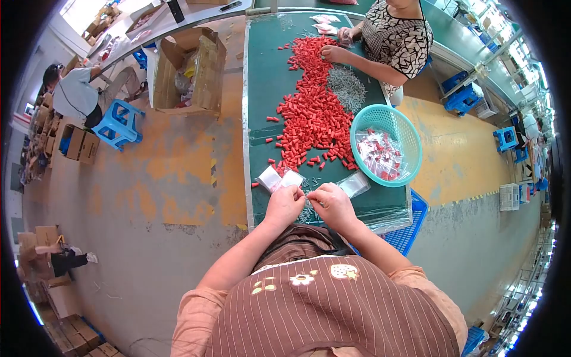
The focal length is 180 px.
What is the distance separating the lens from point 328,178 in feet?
1.946

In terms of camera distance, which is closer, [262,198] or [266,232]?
[266,232]

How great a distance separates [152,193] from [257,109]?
1317mm

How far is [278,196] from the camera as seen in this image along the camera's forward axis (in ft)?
1.324

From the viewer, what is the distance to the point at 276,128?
24.41 inches

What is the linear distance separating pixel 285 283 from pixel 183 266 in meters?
1.419

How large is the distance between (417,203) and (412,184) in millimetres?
449

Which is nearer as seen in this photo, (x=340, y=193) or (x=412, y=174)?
(x=340, y=193)

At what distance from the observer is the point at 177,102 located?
1.254 meters

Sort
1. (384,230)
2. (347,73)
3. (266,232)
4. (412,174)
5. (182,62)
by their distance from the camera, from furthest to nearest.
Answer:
(182,62)
(347,73)
(384,230)
(412,174)
(266,232)

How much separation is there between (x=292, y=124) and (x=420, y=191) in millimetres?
1657

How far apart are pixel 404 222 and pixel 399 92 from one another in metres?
0.815

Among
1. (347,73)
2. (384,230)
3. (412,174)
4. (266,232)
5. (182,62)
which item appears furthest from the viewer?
(182,62)

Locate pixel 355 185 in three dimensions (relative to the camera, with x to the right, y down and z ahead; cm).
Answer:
(23.7, 1.2, 57.9)

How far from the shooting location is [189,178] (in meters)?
1.367

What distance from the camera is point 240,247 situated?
0.341m

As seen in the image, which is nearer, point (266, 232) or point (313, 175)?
point (266, 232)

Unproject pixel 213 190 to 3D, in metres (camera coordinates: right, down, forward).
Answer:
(-0.549, 0.070, 1.359)

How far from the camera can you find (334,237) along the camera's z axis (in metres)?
0.428

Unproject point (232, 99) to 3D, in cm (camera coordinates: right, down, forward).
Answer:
(-43.3, -69.1, 139.3)

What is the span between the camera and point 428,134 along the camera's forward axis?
139.1 cm

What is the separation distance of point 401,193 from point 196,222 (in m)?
1.388

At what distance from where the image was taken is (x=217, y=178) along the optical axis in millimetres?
1348
